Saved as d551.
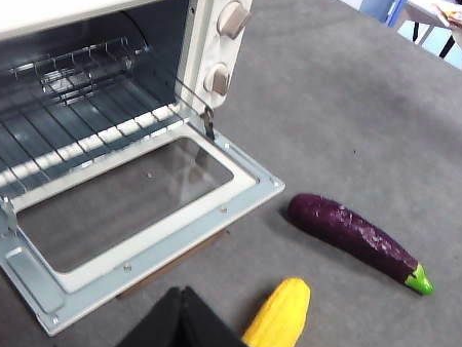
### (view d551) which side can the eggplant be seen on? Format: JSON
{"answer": "right"}

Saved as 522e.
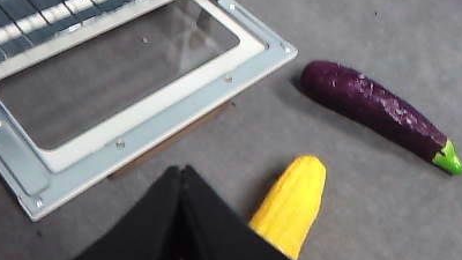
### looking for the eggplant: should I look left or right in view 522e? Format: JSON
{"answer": "right"}

